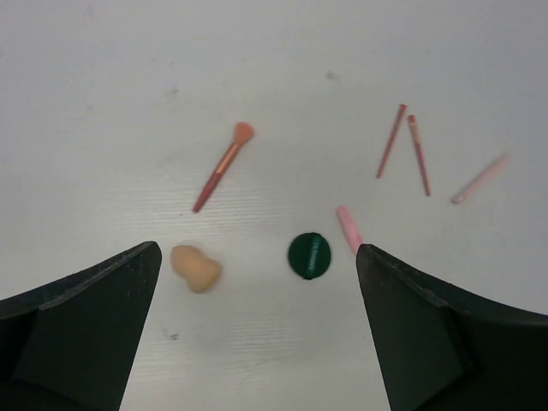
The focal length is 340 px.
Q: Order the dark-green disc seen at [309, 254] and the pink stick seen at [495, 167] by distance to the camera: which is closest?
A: the dark-green disc
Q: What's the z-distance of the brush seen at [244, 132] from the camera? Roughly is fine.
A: 39 centimetres
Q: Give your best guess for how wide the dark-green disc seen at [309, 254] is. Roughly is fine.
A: 5 centimetres
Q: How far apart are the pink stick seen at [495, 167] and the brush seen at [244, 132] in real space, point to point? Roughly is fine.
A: 33 centimetres
